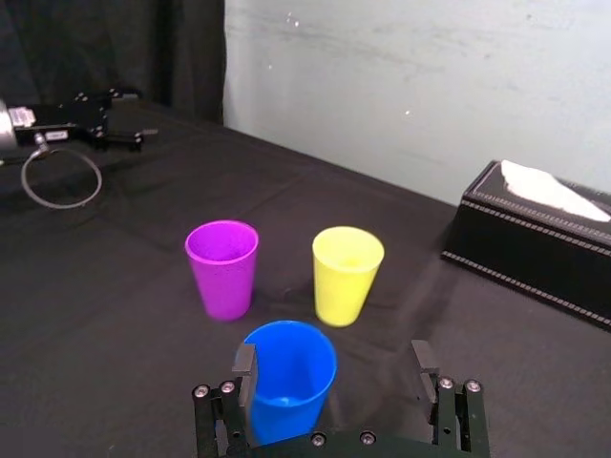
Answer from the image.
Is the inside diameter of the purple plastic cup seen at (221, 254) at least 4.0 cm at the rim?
Yes
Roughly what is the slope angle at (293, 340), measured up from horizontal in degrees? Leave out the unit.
83
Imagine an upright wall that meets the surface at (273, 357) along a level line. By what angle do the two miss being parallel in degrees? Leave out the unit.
5
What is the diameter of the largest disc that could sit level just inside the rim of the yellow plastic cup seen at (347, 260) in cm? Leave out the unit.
5.8
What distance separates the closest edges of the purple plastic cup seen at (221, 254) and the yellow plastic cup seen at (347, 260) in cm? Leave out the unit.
4.9
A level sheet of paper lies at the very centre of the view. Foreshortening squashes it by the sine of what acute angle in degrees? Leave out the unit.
34
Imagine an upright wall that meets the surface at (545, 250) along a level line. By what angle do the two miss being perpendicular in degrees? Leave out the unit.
89
